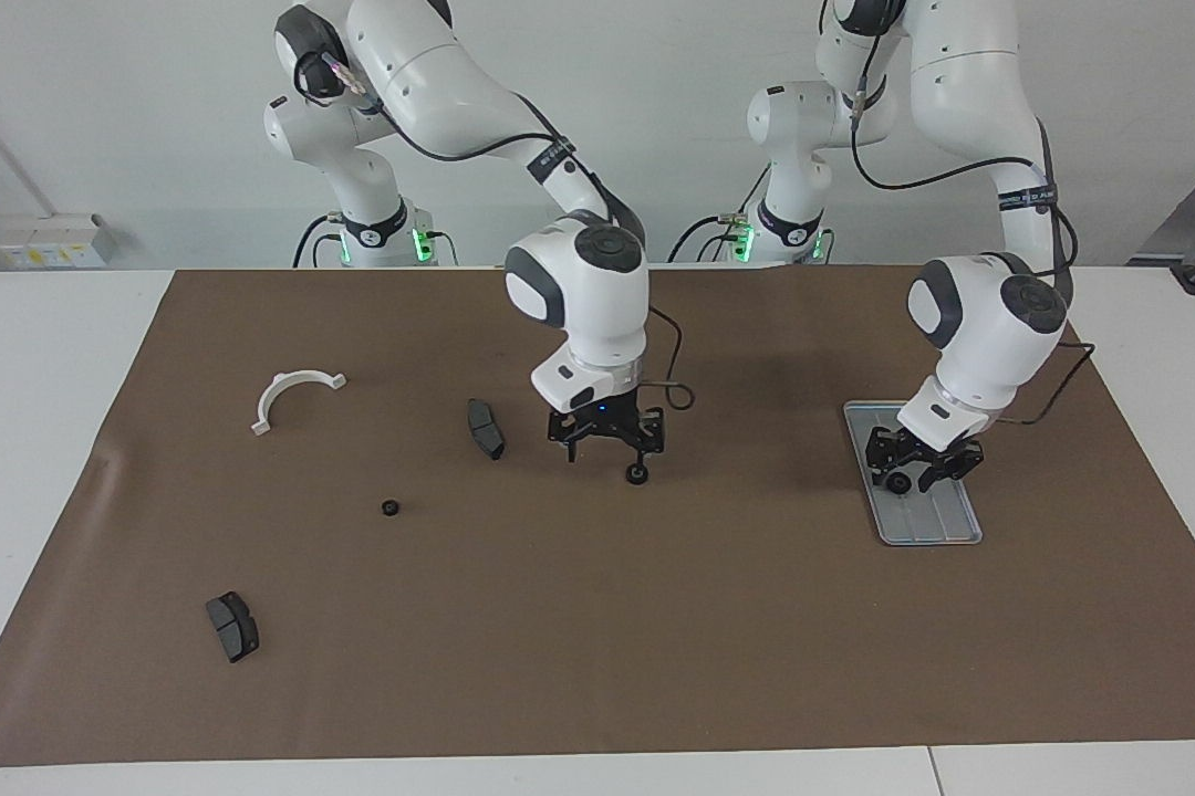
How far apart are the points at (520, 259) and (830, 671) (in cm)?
62.1
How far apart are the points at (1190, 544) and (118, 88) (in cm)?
224.1
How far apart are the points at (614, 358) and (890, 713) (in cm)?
53.7
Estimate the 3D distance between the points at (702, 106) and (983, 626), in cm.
132.2
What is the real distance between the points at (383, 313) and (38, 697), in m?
0.688
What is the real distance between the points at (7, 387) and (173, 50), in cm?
88.7
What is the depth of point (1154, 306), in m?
1.220
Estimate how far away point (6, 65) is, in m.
1.516
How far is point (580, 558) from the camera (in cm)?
91.7
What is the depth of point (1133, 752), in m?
0.796
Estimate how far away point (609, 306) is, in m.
0.681
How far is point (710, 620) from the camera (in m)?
0.872
